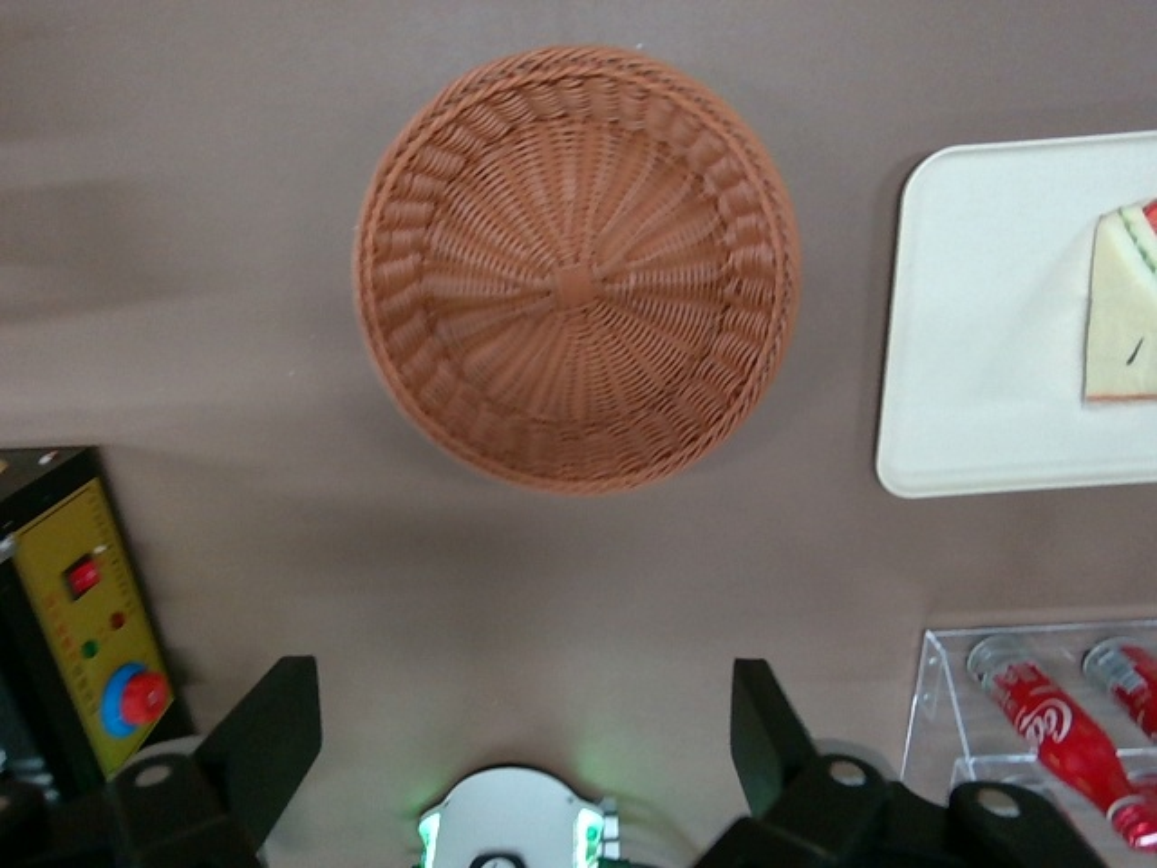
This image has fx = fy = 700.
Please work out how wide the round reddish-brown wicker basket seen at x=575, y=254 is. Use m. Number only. 0.287
